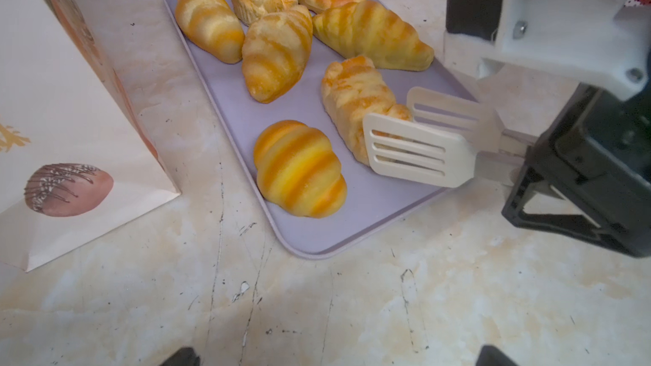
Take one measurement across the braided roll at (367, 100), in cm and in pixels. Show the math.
Actual size: about 5.9 cm
Endpoints: (335, 125), (387, 86)
Size in the image = sqrt((387 - 335)^2 + (125 - 86)^2) = 65 px
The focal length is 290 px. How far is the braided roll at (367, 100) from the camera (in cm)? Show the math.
Depth = focal length * actual size / size in the image = 290 * 5.9 / 65 = 26.3 cm
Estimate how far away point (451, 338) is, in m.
0.214
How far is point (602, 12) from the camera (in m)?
0.116
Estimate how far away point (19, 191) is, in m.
0.159
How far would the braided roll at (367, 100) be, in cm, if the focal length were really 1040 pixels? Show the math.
Depth = focal length * actual size / size in the image = 1040 * 5.9 / 65 = 94.4 cm
